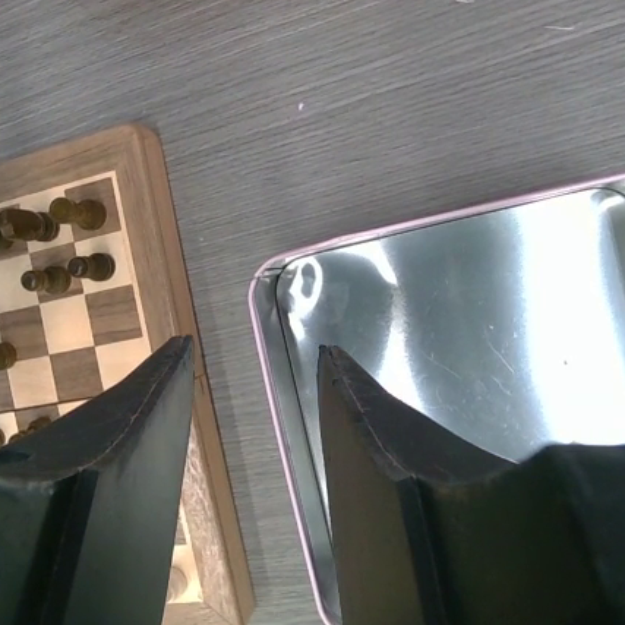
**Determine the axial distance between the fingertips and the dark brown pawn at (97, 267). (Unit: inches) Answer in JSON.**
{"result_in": 4.8}

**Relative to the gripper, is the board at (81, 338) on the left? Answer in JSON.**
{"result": true}

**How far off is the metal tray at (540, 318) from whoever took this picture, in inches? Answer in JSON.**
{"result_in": 11.0}

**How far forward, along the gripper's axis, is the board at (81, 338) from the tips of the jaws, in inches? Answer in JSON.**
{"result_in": 4.0}

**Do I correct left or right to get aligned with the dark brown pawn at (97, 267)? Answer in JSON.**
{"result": "left"}

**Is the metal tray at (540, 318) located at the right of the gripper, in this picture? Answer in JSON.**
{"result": true}

